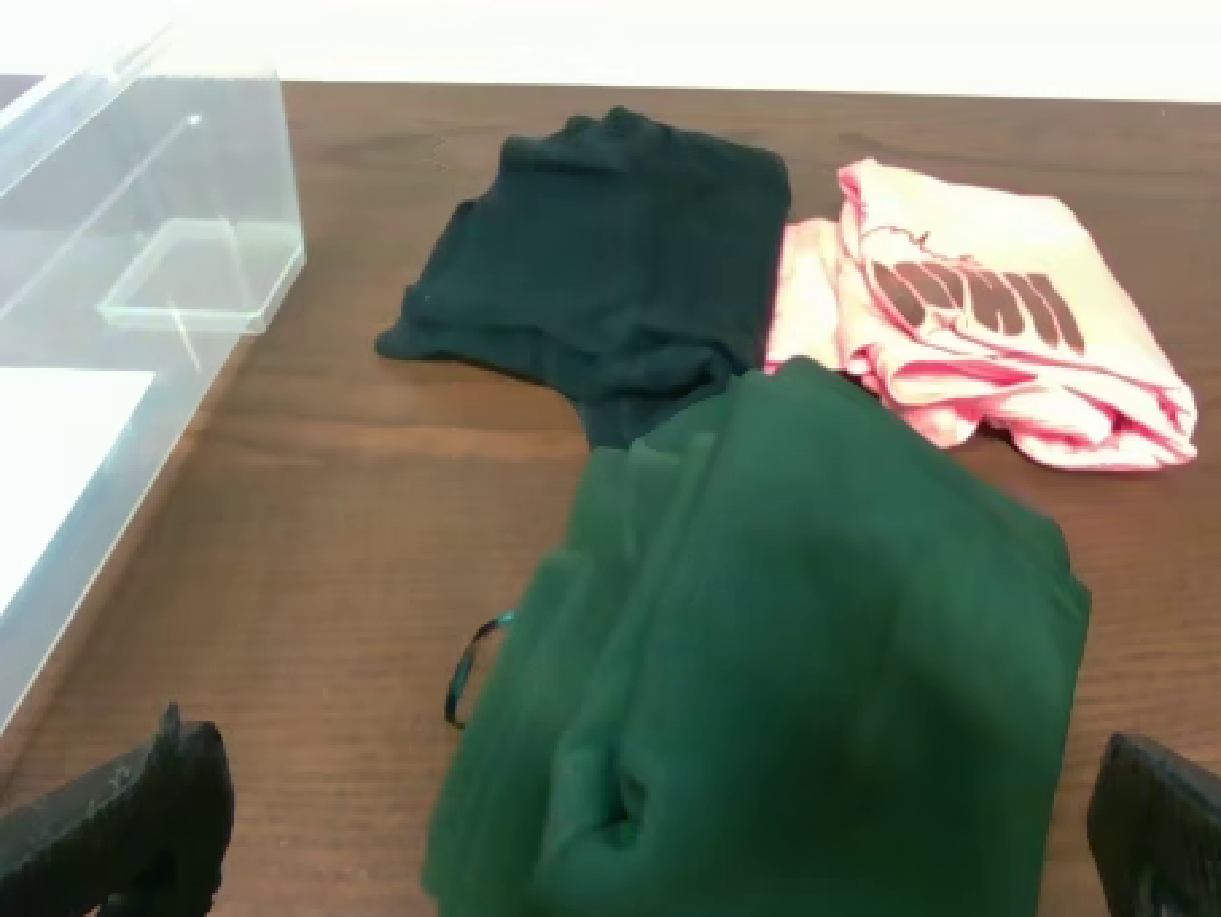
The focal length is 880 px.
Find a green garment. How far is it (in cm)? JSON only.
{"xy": [749, 791], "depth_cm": 17.0}
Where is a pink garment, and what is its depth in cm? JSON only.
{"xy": [950, 297], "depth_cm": 32.3}
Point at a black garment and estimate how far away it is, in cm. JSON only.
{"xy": [593, 286], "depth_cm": 36.4}
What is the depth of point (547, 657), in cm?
19.1
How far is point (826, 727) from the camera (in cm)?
18.3
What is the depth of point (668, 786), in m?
0.16
